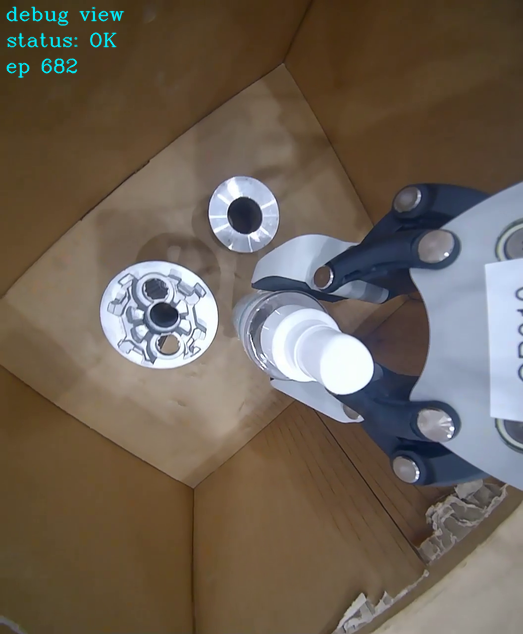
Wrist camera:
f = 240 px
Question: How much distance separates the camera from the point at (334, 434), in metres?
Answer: 0.182 m

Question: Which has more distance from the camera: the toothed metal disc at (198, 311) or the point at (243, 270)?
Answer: The point at (243, 270)

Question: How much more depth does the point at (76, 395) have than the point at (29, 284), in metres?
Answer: 0.026 m

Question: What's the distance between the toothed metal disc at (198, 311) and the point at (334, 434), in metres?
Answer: 0.137 m

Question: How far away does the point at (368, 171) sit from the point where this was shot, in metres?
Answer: 0.169 m

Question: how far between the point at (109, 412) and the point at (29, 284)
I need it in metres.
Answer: 0.110 m

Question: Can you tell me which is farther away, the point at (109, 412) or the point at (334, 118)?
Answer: The point at (109, 412)

